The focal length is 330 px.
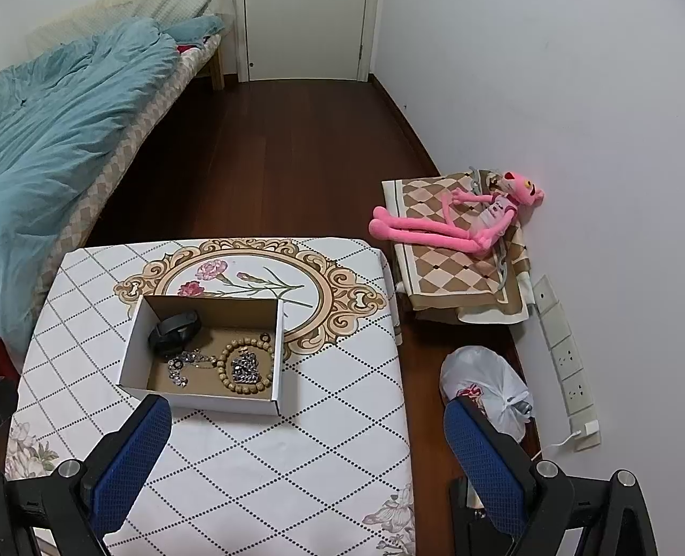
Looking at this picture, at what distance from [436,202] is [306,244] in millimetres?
579

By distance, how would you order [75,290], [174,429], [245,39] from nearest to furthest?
[174,429], [75,290], [245,39]

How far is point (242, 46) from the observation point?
69.69 inches

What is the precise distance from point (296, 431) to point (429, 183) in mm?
864

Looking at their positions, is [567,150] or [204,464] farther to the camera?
[567,150]

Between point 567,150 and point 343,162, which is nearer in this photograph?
point 567,150

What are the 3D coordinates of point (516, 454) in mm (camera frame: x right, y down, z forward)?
(51, 48, 73)

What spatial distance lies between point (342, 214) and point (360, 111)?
96.6cm

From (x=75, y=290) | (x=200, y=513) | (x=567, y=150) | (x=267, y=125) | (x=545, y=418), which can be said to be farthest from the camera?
(x=267, y=125)

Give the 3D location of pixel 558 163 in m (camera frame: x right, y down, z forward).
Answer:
(0.534, -0.288, 0.645)

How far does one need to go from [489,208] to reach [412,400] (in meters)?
0.553

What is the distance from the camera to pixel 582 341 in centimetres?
59.7

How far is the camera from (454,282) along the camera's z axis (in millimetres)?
791

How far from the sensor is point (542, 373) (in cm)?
72.9

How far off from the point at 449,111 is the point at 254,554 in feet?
4.672

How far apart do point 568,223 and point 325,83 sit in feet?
6.571

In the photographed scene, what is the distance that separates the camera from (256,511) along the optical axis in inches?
11.04

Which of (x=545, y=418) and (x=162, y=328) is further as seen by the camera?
(x=545, y=418)

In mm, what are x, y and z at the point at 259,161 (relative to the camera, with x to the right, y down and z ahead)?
(-363, -534, 1390)

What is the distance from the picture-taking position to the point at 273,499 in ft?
0.959

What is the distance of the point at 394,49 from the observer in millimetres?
1618

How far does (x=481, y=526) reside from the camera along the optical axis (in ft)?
1.931

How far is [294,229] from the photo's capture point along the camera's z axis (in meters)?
1.154
